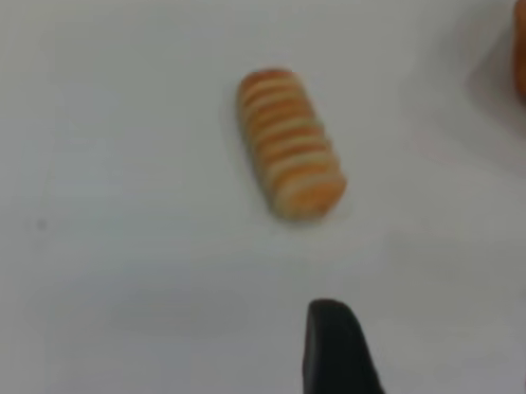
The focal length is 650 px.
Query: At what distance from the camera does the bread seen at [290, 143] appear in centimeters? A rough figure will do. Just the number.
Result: 52
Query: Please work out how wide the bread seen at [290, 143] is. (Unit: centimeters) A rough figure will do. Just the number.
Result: 6
